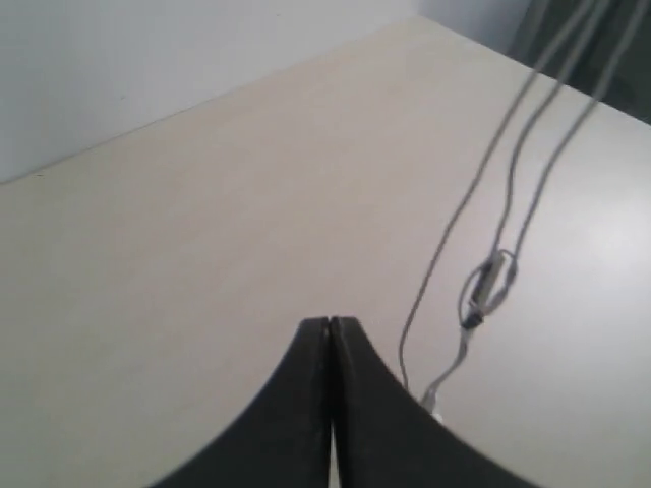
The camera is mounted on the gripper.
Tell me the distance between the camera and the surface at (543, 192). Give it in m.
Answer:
Around 0.555 metres.
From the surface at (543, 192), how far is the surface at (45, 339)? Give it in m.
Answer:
Around 0.496 metres.
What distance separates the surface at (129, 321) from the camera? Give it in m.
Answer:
Around 0.382 metres.
